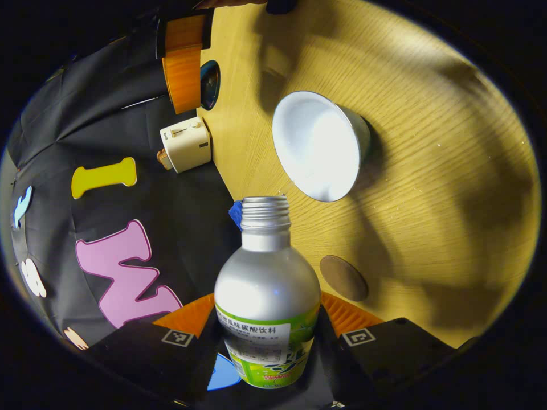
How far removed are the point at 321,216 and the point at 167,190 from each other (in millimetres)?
421

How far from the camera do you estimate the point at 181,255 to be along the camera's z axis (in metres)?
0.365

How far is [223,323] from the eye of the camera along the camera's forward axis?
0.083 meters

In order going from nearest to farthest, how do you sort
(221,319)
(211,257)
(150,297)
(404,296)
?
(221,319) → (404,296) → (150,297) → (211,257)

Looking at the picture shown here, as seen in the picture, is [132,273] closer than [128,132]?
Yes

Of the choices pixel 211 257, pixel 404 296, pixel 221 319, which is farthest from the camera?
pixel 211 257

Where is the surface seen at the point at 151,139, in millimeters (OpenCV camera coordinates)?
(-434, -272, 509)

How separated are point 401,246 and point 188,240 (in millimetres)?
415

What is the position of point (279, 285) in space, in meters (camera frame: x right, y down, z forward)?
(0.003, 0.044, 0.079)

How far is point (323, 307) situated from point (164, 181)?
509 millimetres

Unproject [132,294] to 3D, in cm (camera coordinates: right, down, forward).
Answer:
(-30.3, 21.9, 25.7)

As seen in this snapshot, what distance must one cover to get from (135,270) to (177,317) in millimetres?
336

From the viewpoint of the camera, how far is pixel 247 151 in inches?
11.57

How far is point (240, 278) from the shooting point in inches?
3.24

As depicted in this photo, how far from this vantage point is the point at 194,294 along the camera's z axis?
32.8 centimetres

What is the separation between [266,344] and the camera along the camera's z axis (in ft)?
0.233

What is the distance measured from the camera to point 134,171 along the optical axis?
16.71 inches

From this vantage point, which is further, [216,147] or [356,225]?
[216,147]

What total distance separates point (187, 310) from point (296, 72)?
226 mm

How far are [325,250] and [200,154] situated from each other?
426 mm

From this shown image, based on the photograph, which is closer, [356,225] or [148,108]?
[356,225]

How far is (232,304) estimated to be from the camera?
78 millimetres

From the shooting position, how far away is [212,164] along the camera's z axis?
0.538 metres
